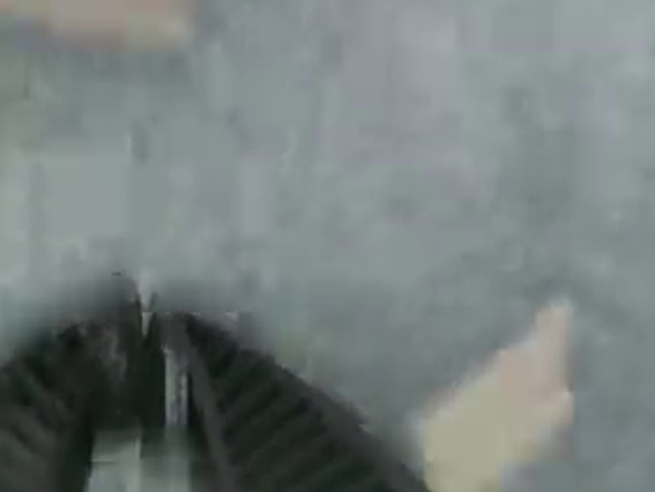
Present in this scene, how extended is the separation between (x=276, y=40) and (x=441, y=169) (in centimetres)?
3.6

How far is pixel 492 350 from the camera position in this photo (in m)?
0.176

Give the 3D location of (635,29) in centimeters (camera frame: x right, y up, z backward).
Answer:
(5.5, 3.9, -19.7)

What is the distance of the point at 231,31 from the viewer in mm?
180

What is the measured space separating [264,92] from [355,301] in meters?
0.038

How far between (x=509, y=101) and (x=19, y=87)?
8.4 centimetres

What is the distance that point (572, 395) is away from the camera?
17.7 centimetres

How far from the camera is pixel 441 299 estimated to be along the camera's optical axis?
0.577 ft

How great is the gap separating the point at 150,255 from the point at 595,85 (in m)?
0.084

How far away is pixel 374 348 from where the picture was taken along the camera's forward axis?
0.172 m

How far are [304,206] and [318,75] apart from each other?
2.4 centimetres

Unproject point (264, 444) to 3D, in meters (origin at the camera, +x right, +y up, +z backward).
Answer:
(-0.006, -0.018, -0.102)

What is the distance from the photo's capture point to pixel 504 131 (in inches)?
7.29

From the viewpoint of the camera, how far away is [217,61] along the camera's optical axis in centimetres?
17.9

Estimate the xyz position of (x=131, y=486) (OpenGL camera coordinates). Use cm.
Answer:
(-3.0, -3.6, -16.2)

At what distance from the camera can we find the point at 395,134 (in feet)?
0.593

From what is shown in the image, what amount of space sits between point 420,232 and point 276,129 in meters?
0.029

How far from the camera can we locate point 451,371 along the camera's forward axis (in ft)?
0.570
